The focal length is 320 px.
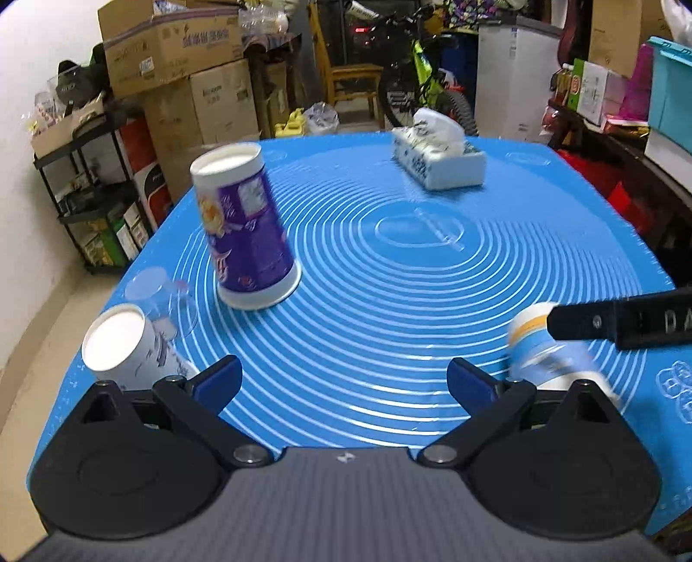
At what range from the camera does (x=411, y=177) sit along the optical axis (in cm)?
42.9

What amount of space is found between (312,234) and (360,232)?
5.0 cm

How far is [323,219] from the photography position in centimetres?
36.2

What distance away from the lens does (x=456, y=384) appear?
124 mm

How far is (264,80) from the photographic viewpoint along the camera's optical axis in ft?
3.928

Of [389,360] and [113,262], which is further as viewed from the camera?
[113,262]

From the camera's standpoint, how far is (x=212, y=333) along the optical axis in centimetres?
25.0

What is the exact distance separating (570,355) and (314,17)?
212.0 centimetres

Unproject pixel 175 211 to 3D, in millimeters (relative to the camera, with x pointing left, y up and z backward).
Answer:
(248, 103, -414)

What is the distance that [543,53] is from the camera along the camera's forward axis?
3.143 ft

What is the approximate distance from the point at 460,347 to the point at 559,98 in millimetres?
1295

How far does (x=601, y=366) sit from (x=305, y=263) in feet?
0.934

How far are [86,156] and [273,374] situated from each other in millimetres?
1240

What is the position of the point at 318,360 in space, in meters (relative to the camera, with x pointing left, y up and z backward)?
(0.020, -0.056, -0.228)

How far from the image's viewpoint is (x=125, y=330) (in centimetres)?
15.5

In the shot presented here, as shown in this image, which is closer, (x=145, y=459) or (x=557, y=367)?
(x=145, y=459)

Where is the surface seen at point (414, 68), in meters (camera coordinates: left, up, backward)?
(-0.312, 0.983, -1.233)

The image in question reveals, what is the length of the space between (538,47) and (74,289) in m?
2.265

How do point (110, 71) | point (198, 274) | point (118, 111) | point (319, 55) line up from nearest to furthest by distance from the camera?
point (198, 274) < point (110, 71) < point (118, 111) < point (319, 55)

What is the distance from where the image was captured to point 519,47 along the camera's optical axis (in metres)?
0.988

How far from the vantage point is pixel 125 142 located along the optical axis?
84.5 cm

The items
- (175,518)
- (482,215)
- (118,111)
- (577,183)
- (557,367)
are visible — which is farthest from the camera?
(118,111)
